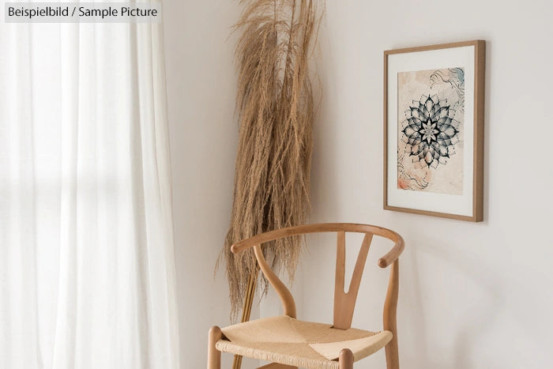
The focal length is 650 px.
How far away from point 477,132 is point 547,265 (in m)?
0.48

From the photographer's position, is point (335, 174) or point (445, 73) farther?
point (335, 174)

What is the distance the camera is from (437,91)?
2.32 meters

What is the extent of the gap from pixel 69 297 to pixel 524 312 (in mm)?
1560

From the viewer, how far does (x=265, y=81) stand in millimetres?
2689

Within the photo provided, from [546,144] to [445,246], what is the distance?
54cm

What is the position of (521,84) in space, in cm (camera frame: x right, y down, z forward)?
(78, -32, 207)

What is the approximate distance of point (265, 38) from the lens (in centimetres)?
273

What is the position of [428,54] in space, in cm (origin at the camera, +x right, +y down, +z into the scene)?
(55, -47, 234)

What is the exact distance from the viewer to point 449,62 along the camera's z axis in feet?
7.43

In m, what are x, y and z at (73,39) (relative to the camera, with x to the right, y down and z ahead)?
(-0.72, -0.51, 2.29)

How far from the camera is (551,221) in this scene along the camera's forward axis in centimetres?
202

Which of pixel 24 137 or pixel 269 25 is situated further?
pixel 269 25

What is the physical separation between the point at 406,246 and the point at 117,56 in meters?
1.32

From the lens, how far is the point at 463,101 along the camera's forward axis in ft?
7.30

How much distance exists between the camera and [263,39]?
272 cm

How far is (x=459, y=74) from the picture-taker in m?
2.24

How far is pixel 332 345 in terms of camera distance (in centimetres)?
220

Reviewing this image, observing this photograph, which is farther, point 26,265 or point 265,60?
point 265,60

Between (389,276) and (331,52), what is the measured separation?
3.18 feet

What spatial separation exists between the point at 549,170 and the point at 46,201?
170 cm
